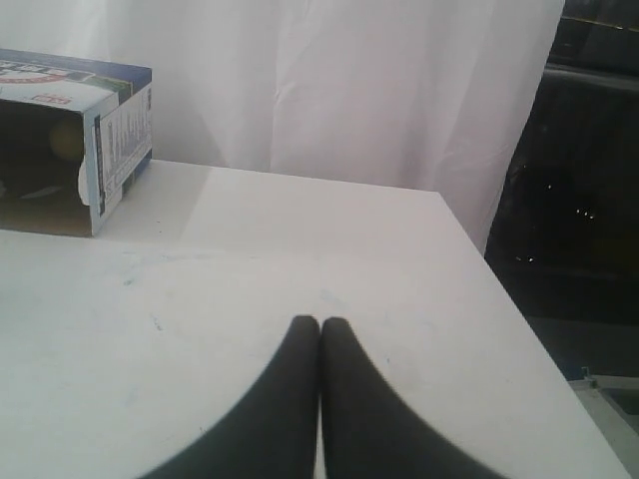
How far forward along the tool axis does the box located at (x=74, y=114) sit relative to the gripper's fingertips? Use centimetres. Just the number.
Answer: 36.9
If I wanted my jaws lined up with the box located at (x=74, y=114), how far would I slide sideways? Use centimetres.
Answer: left: 22.3
